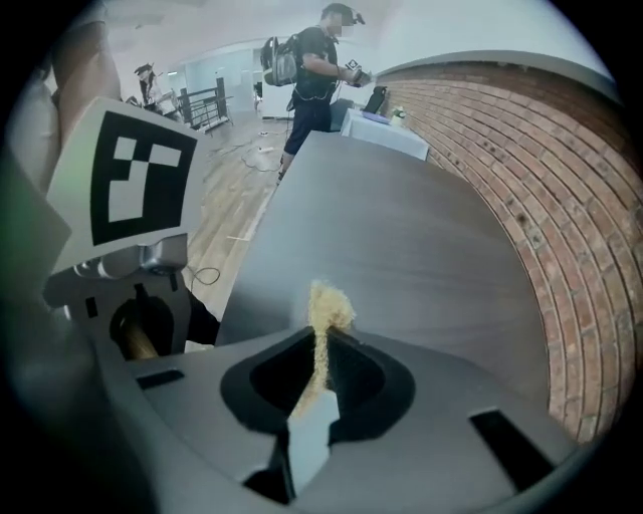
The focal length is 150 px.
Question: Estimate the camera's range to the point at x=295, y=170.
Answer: 0.306 m.

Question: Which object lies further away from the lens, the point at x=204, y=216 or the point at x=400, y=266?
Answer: The point at x=204, y=216.

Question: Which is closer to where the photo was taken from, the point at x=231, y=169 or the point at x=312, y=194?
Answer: The point at x=312, y=194.

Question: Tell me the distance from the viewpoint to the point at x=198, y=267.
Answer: 0.908 m.

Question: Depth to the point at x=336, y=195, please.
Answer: 0.270 m.

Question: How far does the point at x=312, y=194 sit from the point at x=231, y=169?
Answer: 2.010 m.

